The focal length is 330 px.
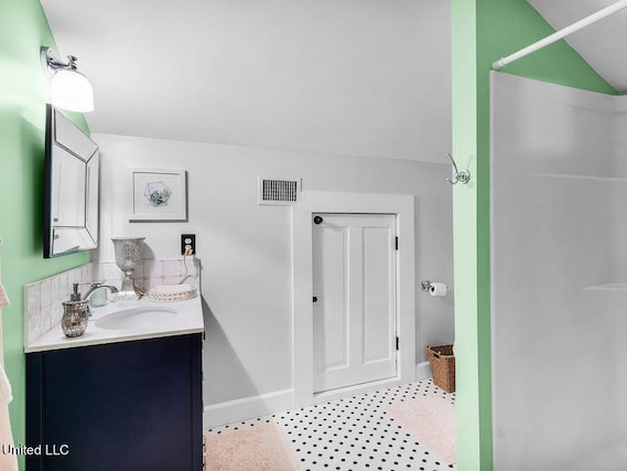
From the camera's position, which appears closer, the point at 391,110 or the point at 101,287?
the point at 101,287

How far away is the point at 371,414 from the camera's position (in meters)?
2.43

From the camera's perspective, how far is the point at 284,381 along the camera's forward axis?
253cm

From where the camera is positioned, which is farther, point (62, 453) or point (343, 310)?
point (343, 310)

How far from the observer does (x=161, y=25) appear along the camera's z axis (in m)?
1.49

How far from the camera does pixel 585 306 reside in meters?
1.49

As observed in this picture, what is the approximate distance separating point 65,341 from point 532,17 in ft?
7.58

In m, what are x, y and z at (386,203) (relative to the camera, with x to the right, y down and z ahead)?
(0.62, -0.27, 2.80)

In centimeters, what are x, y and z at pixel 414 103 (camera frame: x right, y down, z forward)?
(67, -86, 217)

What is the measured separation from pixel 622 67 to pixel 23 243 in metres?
2.57

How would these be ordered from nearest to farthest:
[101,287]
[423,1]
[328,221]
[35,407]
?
[35,407], [423,1], [101,287], [328,221]

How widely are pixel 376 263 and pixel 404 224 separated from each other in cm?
42

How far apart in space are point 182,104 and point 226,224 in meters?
0.81

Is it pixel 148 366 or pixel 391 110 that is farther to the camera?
pixel 391 110

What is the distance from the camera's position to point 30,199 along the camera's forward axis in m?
1.26

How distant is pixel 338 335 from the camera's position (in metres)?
2.73

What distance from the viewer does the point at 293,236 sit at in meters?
2.53

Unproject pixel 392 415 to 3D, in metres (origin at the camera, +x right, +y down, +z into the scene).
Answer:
(0.58, 1.30, 2.40)

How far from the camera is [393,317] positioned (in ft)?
9.44

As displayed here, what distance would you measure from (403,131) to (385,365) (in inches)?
76.0

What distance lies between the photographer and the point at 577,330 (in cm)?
148

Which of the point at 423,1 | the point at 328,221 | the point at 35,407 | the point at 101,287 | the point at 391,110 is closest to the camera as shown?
the point at 35,407

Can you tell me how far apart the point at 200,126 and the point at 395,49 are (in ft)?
4.16
